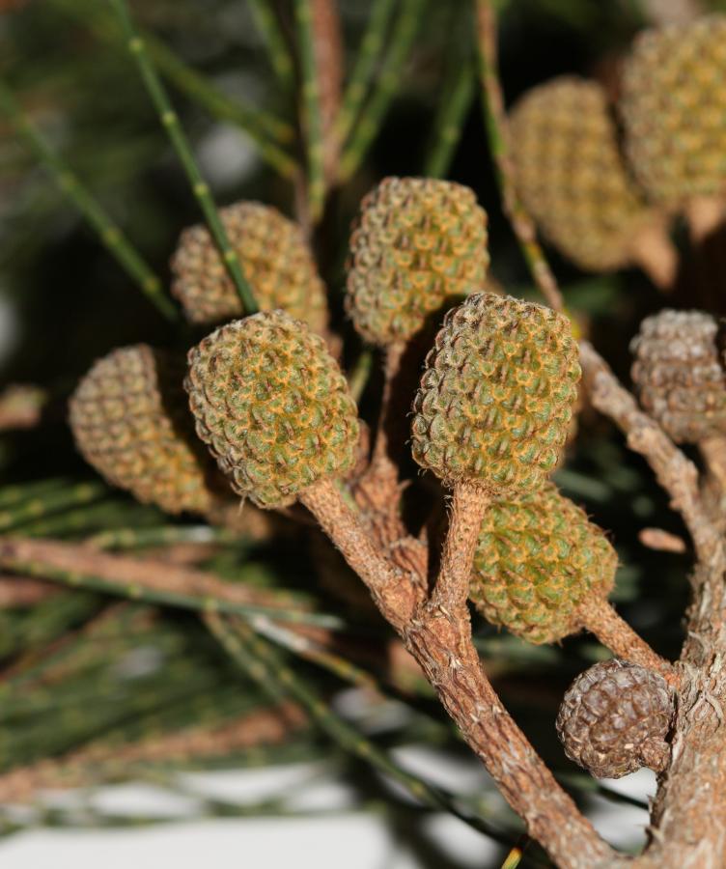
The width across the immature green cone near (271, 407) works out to 1.2 cm.
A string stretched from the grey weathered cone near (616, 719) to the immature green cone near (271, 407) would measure 3.6 cm.
